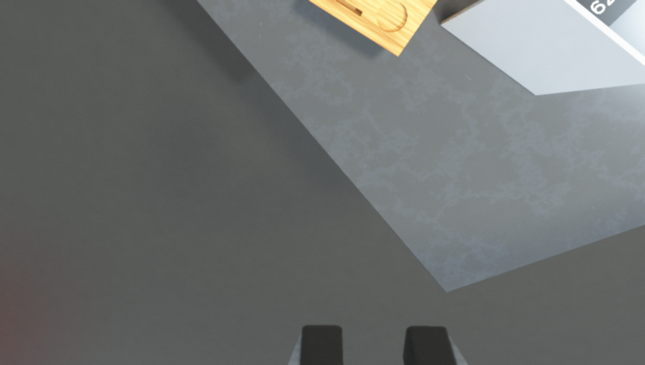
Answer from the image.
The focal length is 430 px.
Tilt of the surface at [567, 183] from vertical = 90 deg
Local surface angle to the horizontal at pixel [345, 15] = 0 deg
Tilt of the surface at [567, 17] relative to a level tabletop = 56 deg
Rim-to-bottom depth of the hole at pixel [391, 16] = 4 millimetres
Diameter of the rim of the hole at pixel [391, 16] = 25 millimetres
